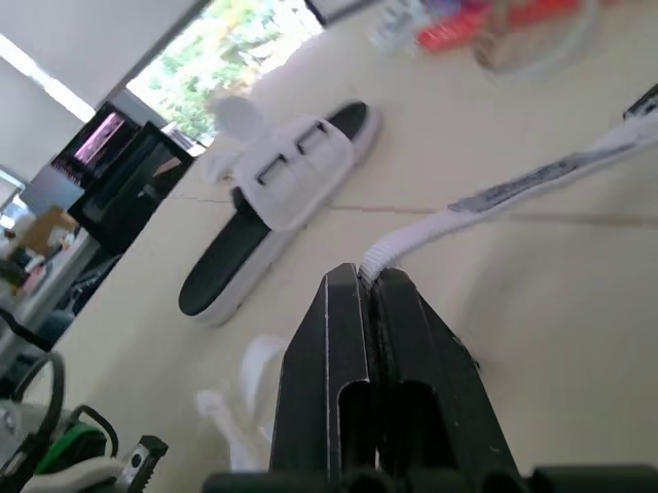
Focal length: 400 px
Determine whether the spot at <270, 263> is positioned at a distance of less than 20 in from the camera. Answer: yes
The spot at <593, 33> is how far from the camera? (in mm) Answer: 265 mm.
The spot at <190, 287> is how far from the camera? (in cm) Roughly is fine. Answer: 38 cm, roughly.
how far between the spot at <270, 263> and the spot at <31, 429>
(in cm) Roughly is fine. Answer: 19 cm or so.
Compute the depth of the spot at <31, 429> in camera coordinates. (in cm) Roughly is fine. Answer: Maybe 24 cm.
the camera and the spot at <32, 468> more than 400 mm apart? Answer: no
